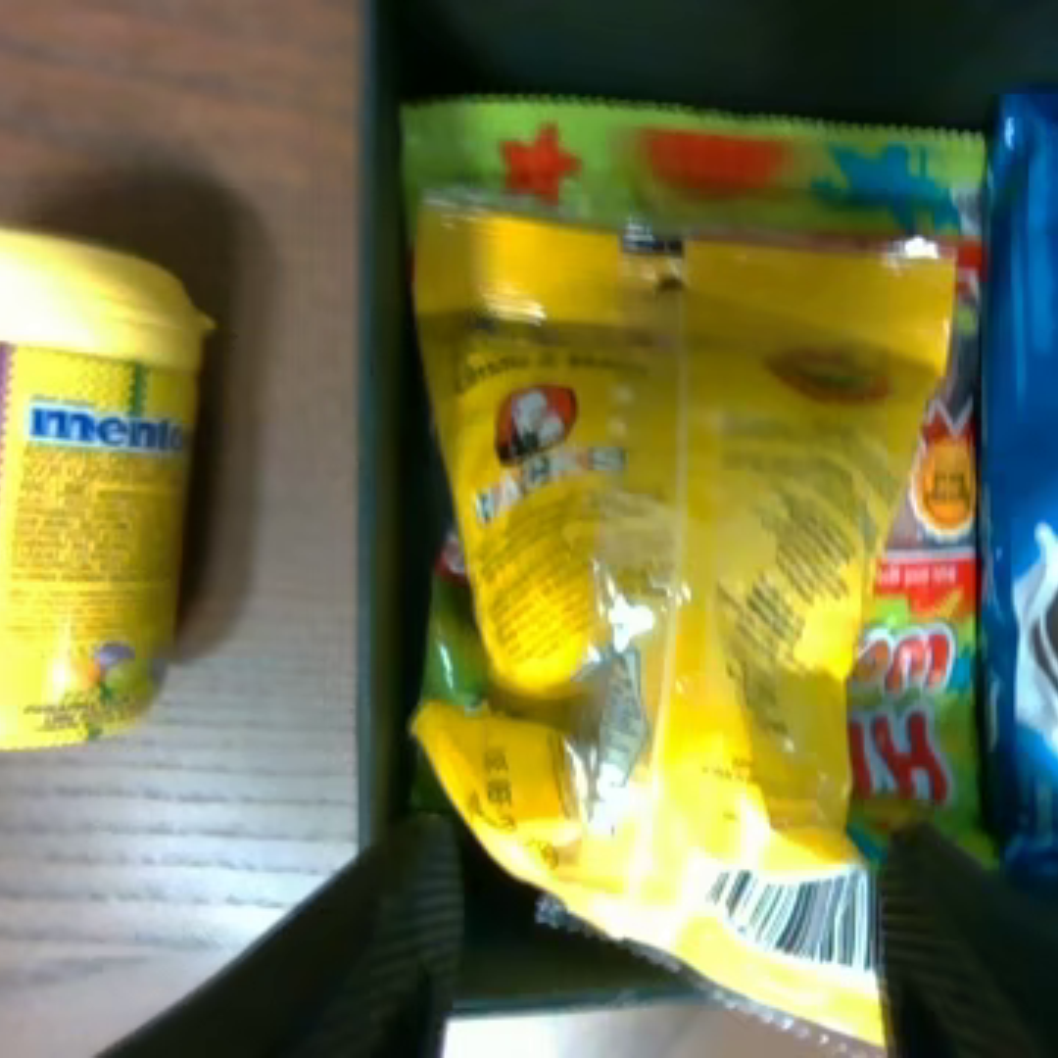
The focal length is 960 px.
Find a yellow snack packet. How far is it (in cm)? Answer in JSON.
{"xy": [683, 392], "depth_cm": 17.8}
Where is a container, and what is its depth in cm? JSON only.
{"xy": [16, 430], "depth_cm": 16.3}
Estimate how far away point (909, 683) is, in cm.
22.5
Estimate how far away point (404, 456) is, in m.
0.19
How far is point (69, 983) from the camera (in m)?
0.22
